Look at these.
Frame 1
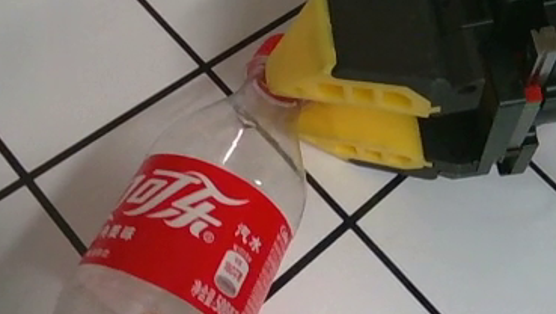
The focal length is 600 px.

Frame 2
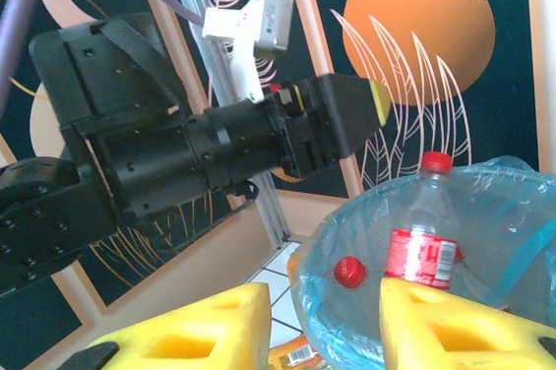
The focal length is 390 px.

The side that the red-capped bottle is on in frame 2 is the right.
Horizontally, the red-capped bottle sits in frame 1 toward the left.
